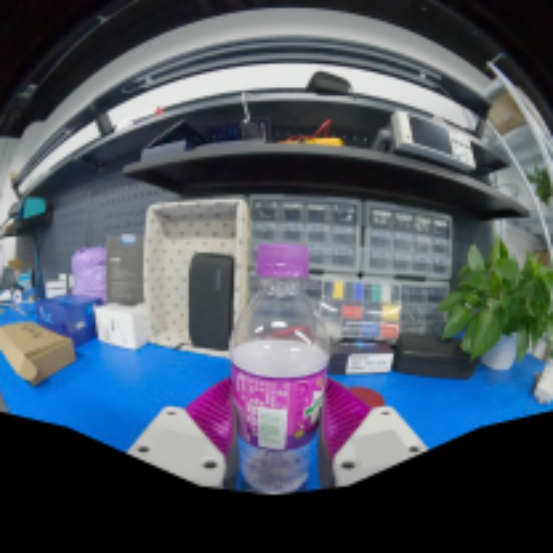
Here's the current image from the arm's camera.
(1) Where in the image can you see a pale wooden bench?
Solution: Not visible.
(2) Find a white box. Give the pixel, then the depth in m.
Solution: (120, 325), 0.461m
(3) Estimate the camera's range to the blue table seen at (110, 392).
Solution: 0.281m.
